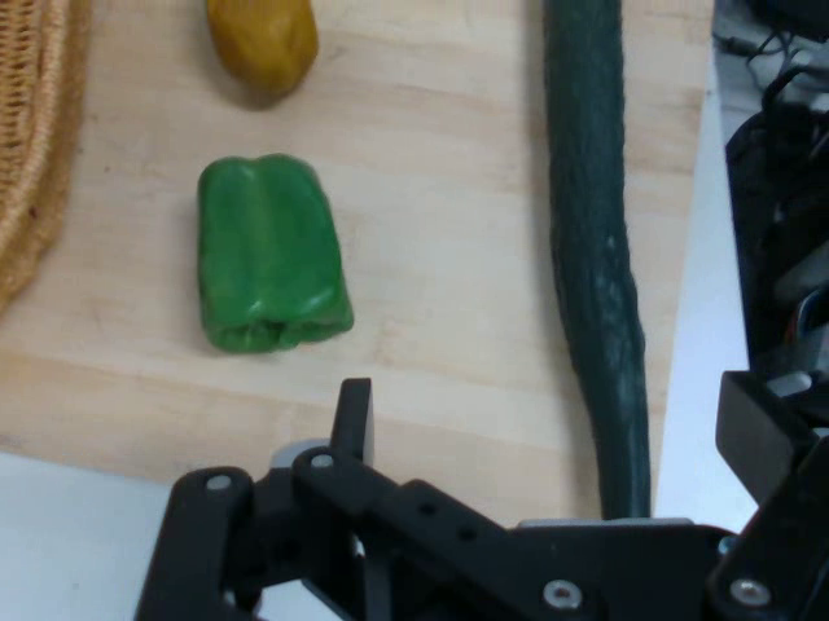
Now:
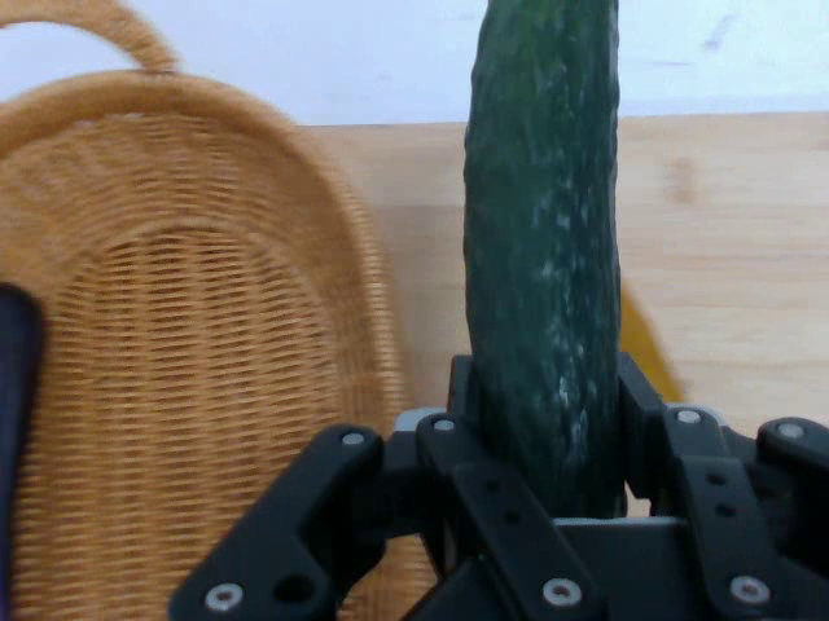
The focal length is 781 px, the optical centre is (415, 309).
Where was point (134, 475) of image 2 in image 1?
out of view
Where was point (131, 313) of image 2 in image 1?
out of view
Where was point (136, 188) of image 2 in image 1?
out of view
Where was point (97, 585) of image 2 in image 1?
out of view
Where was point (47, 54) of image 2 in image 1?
out of view
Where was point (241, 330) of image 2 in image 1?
out of view
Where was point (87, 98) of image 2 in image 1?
out of view
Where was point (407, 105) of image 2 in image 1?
out of view
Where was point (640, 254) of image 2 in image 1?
out of view
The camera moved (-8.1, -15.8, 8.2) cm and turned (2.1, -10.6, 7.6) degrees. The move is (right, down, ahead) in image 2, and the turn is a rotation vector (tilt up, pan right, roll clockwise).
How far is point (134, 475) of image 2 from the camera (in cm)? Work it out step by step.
Same point in image 1: out of view, so can't triangulate
Depth by eye ≈ 36.5 cm
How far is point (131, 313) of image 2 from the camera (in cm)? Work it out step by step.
Same point in image 1: out of view, so can't triangulate
Depth by eye ≈ 38.8 cm
